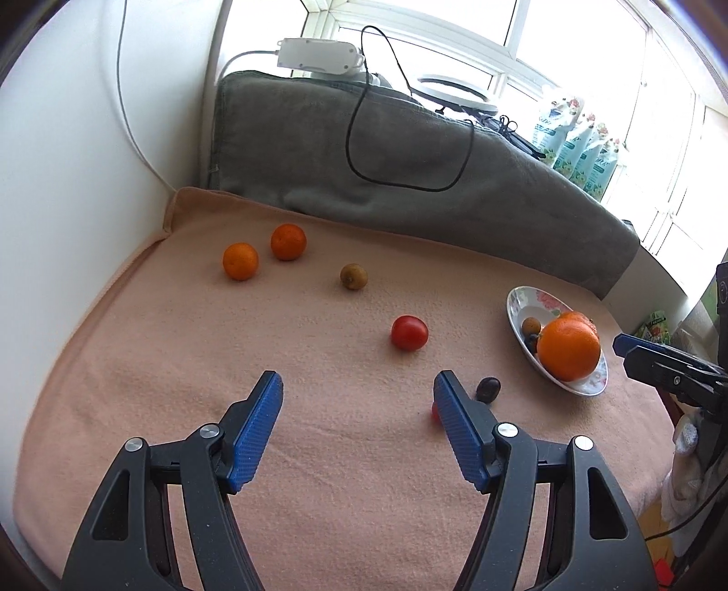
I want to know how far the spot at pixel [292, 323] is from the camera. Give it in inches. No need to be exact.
9 inches.
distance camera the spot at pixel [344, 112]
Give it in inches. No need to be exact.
11 inches.
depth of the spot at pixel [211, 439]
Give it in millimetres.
68 millimetres.
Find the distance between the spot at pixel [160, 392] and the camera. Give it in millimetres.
154 millimetres.
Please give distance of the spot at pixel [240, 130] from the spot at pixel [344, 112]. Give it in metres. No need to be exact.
0.14 metres.
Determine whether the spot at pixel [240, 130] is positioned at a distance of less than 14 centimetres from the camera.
Nope.
